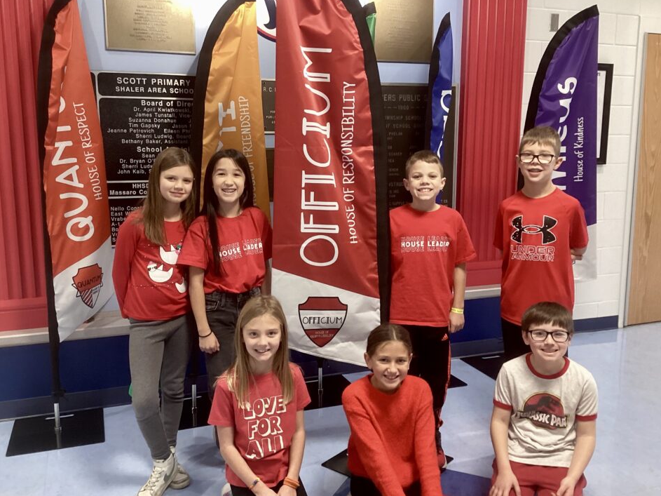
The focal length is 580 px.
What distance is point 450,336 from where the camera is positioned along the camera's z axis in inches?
140

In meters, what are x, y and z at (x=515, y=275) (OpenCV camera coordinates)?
(0.77, 0.11, 2.42)

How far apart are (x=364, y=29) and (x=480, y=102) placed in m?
1.36

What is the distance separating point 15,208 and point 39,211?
10 centimetres

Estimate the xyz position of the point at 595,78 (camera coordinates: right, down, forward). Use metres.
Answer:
(1.49, -0.96, 3.29)

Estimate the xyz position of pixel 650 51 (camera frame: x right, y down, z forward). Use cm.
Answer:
(216, -132, 394)

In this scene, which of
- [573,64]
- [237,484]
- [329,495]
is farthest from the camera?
[573,64]

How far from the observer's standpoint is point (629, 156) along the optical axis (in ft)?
13.2

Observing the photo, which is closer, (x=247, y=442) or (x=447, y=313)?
(x=247, y=442)

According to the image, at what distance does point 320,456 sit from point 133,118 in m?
1.80

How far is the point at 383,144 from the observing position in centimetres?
240

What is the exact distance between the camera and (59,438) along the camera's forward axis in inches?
101

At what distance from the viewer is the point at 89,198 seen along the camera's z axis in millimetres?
2576

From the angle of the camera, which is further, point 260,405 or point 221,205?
point 221,205

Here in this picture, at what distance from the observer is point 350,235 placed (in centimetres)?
242

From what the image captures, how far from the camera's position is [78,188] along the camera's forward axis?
8.32ft

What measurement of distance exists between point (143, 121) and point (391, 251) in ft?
4.59

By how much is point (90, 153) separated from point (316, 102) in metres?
1.04

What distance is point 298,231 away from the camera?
2.39m

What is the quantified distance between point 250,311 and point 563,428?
111 cm

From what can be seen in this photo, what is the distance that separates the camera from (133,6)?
277 cm

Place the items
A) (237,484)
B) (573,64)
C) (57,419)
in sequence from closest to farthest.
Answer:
(237,484) → (57,419) → (573,64)
